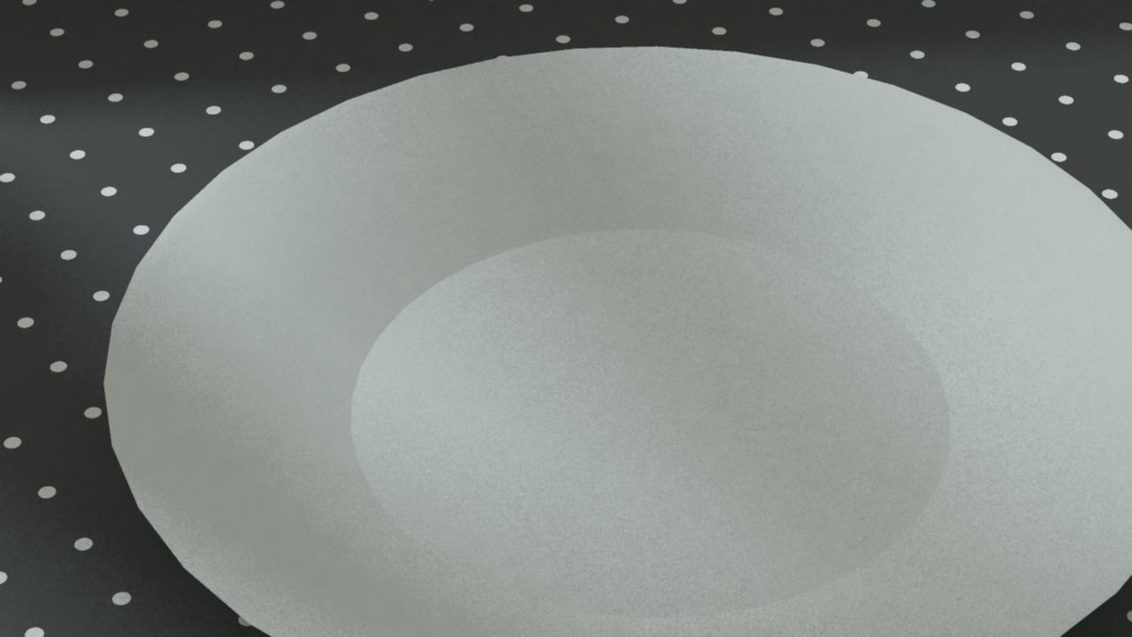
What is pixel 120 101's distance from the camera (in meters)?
0.466

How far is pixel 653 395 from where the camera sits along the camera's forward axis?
0.394 metres

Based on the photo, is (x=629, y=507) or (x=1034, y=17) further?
(x=1034, y=17)

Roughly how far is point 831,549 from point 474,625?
5.6cm

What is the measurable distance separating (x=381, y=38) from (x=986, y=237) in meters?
0.132

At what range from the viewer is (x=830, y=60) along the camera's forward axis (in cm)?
47.7

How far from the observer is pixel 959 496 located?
1.222 feet

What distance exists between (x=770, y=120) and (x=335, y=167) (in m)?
0.075

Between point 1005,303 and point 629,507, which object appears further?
point 1005,303

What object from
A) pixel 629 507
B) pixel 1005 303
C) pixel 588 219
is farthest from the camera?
pixel 588 219

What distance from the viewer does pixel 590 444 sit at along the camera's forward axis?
385mm

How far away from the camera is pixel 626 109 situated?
0.440 meters

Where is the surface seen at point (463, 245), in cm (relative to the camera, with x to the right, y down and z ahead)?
(-1.7, -1.2, 42.2)

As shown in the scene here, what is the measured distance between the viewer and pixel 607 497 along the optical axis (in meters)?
0.375

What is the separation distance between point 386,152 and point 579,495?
82 millimetres

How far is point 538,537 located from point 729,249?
3.02 inches

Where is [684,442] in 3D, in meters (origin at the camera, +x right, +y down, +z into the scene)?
(0.018, 0.019, 0.385)

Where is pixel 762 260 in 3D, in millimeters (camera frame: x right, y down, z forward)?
(33, -10, 421)

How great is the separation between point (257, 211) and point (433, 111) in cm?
4.0

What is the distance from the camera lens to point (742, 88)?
17.36 inches

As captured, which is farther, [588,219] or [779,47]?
[779,47]

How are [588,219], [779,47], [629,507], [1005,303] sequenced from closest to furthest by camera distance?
[629,507] → [1005,303] → [588,219] → [779,47]

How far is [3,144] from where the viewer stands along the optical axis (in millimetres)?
455
